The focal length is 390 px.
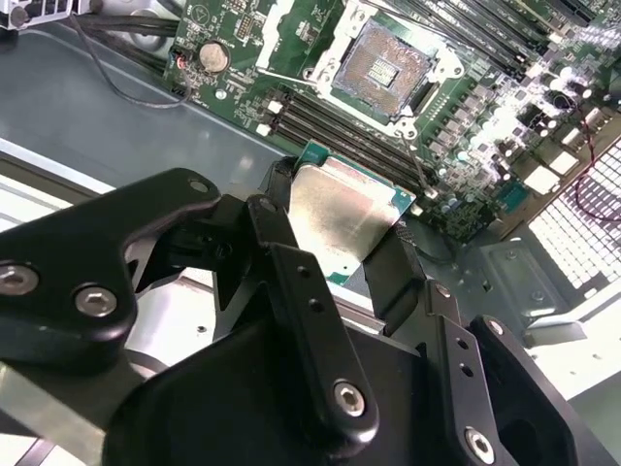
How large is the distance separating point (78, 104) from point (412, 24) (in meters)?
0.22

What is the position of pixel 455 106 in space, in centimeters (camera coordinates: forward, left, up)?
(29.4, -11.3, 9.5)

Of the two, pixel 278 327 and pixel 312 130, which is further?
pixel 312 130

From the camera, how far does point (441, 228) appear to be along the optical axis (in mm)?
360

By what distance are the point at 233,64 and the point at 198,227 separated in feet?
0.71

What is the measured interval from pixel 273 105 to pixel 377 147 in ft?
0.30

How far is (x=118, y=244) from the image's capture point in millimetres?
76

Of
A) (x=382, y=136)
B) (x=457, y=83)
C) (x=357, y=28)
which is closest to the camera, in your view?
(x=357, y=28)

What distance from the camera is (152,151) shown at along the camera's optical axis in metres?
0.23

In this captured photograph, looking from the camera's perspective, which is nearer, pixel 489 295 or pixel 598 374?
pixel 489 295

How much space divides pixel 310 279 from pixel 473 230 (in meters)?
0.31

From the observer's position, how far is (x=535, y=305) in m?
0.25

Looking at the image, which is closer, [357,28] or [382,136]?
[357,28]

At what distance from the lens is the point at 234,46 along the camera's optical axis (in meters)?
0.28

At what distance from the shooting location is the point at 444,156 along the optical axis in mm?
319

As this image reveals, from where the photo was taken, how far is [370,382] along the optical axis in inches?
3.13

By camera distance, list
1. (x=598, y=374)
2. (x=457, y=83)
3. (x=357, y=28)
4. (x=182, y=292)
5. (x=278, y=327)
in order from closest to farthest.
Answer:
(x=278, y=327)
(x=357, y=28)
(x=457, y=83)
(x=182, y=292)
(x=598, y=374)

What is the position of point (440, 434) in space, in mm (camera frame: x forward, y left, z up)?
(71, -24, -38)

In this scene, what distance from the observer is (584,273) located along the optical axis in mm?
251

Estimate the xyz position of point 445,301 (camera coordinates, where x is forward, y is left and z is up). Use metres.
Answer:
(0.119, -0.042, -0.022)

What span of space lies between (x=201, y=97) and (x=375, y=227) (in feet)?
0.67

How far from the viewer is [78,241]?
7.2 centimetres

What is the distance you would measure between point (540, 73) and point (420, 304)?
0.828ft
